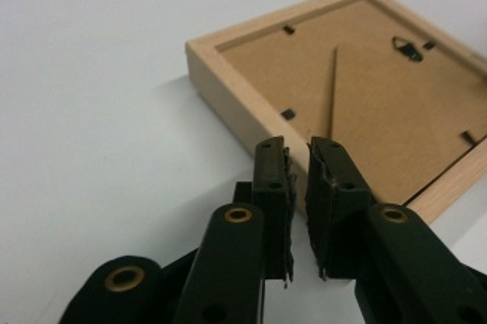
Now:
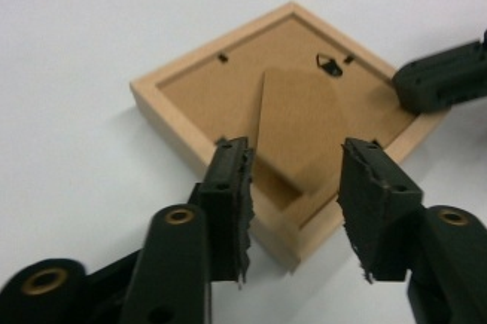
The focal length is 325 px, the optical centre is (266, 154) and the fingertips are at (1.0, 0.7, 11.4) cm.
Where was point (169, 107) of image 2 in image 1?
[229, 71]
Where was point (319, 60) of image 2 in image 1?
[396, 43]
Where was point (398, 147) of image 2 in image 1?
out of view
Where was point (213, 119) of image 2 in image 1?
[279, 90]
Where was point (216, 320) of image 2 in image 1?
[266, 319]
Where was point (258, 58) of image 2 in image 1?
[328, 34]
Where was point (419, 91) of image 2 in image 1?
out of view
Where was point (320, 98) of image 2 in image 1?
[399, 83]
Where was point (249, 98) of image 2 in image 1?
[319, 74]
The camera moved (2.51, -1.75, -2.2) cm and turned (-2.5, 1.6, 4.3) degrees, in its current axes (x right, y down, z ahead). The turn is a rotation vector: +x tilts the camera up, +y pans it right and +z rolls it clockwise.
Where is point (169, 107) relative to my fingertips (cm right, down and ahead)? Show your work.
Same point in image 1: (229, 71)
Lens distortion: small
With the camera's turn undone = (229, 71) rotated by (2.5, -1.6, -4.3) degrees = (213, 59)
Shift in y = 59 − 107 = -48 px
Pixels from centre = 59 − 154 = -95 px
Depth = (focal length × move down − pixels from centre × move ahead) / shift = (325 × (-1.75) − (-95) × (-2.2)) / (-48) = (-568.75 − 209) / (-48) = -777.75 / (-48) = 16.2 cm
Right of the camera = (x − centre x) × depth / focal length = (169 − 266) × 16.2 / 325 = -4.8 cm
Down from the camera = (y − centre y) × depth / focal length = (107 − 154) × 16.2 / 325 = -2.3 cm
Offset = (right, down, depth) − fingertips = (-4.8, -2.3, 16.2) − (1.0, 0.7, 11.4) = (-5.8, -3.0, 4.8) cm
Between the fingers? no
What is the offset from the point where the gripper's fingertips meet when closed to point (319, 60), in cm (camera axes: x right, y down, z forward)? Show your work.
Same point in image 1: (396, 43)
Lens distortion: small
With the camera's turn undone = (396, 43) rotated by (2.5, -1.6, -4.3) degrees = (378, 19)
Shift in x = 378 − 319 = 59 px
Pixels from centre = 378 − 266 = 112 px
Depth = (focal length × move right − pixels from centre × move ahead) / shift = (325 × 2.51 − 112 × (-2.2)) / 59 = (815.75 − (-246.4)) / 59 = 1062.15 / 59 = 18.0 cm
Right of the camera = (x − centre x) × depth / focal length = (319 − 266) × 18.0 / 325 = 2.9 cm
Down from the camera = (y − centre y) × depth / focal length = (60 − 154) × 18.0 / 325 = -5.2 cm
Offset = (right, down, depth) − fingertips = (2.9, -5.2, 18.0) − (1.0, 0.7, 11.4) = (1.9, -5.9, 6.6) cm
Between the fingers? no
